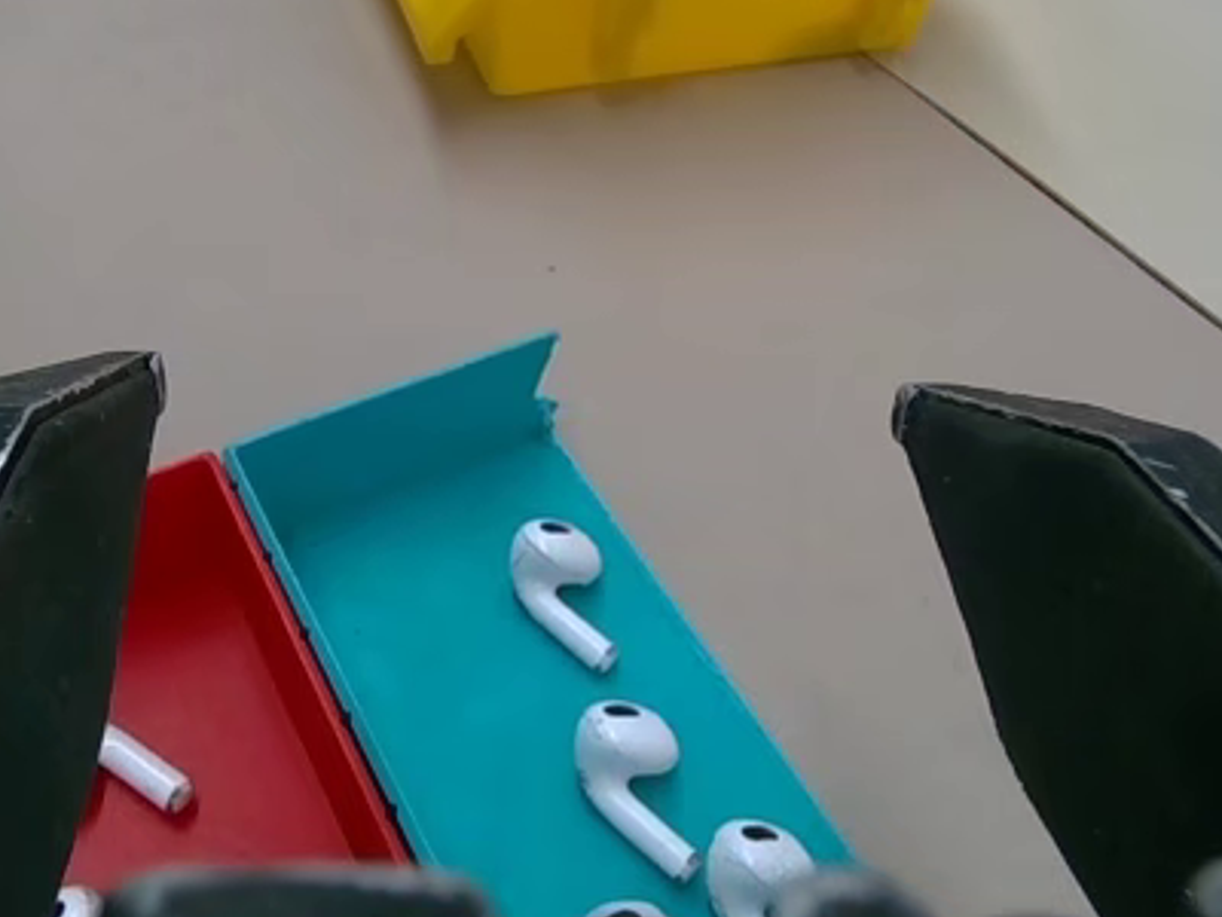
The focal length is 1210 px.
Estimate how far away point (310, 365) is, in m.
0.272
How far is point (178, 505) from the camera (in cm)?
21.4
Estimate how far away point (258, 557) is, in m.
0.199
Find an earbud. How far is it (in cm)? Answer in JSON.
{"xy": [557, 554], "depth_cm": 23.0}
